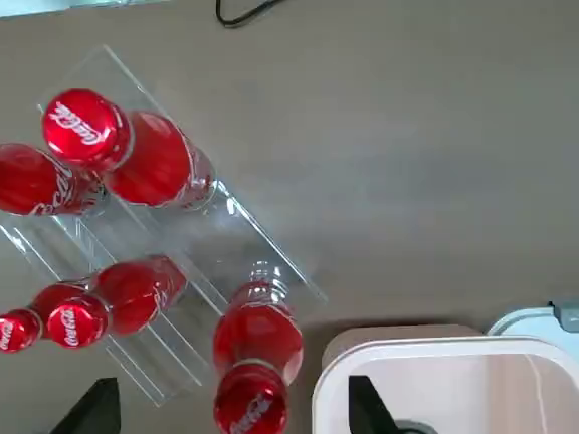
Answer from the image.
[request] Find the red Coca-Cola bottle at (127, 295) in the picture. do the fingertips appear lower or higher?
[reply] lower
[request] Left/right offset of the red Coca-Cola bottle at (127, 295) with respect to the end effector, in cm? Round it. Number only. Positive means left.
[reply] 8
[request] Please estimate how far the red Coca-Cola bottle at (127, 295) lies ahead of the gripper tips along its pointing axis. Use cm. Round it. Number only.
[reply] 10
